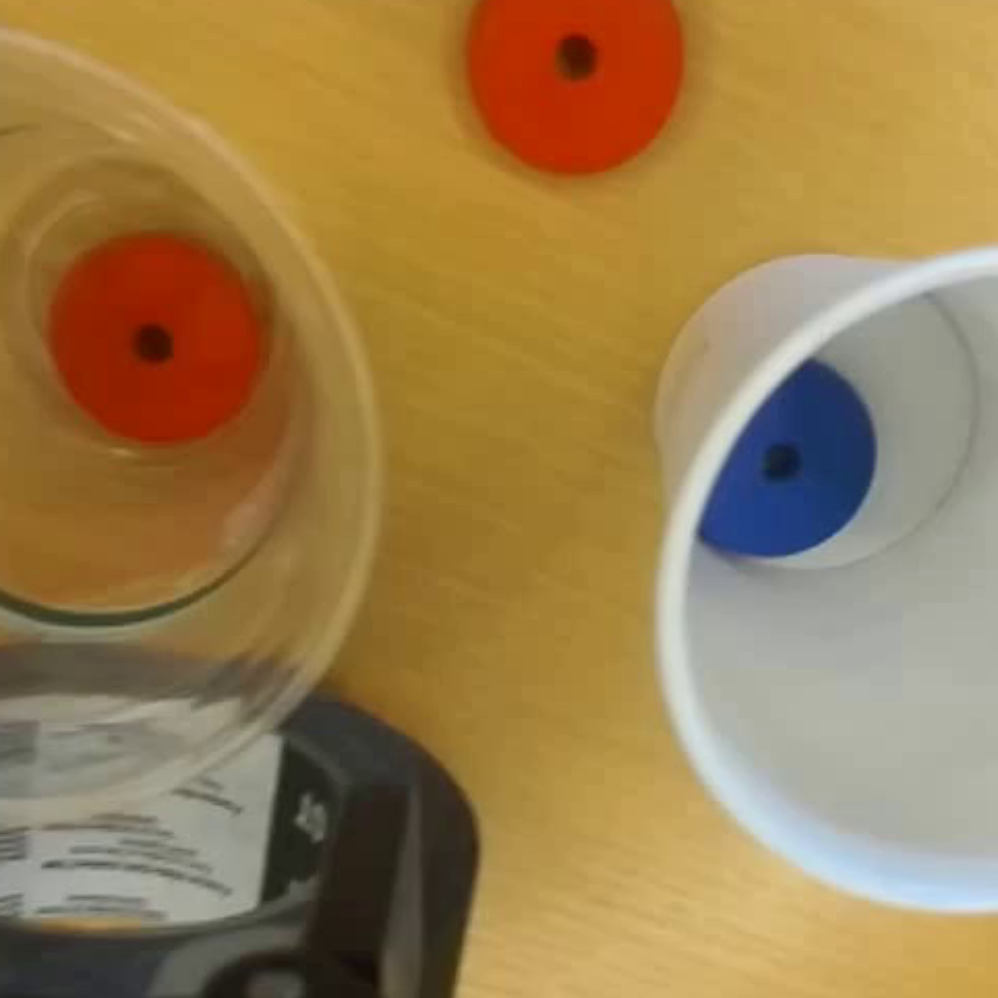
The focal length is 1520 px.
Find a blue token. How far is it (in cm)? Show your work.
Pixel: (808, 427)
Edge pixels: (752, 557), (849, 383)
Size in pixels = sqrt((849 - 752)^2 + (557 - 383)^2) = 199 px
Real size ≈ 3.7 cm
Depth = focal length * real size / size in pixels = 1520 * 3.7 / 199 = 28.3 cm
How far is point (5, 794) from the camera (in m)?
0.27
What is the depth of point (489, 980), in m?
0.33
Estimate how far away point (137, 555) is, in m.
0.29
